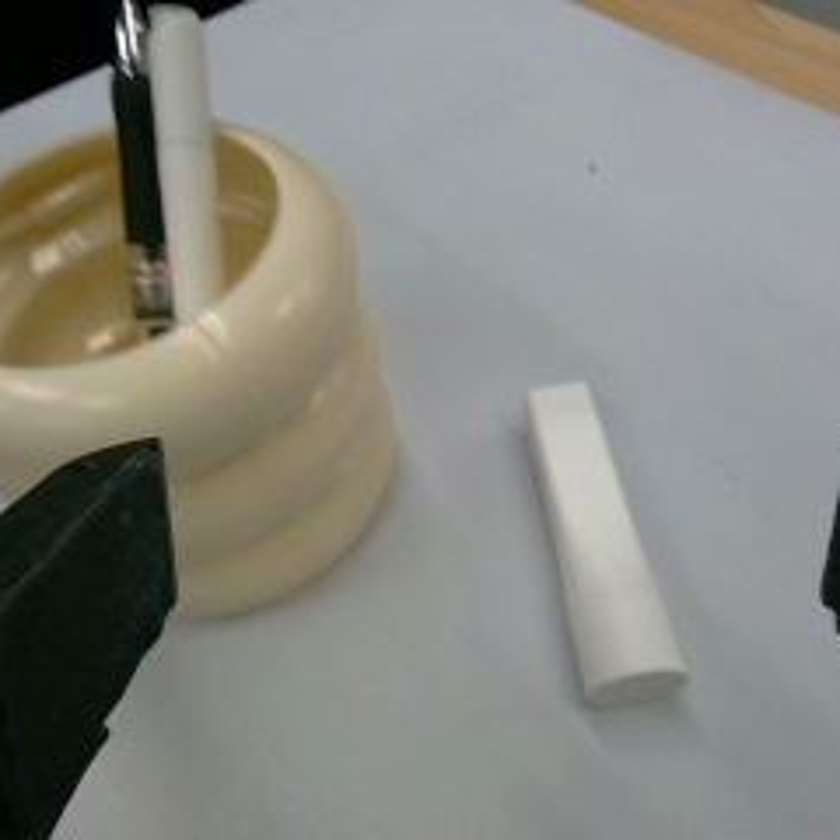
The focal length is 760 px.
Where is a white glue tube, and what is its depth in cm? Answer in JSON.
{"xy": [635, 673], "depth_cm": 17.0}
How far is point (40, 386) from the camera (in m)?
0.139
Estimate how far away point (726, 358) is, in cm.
25.0
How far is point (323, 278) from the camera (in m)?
0.158
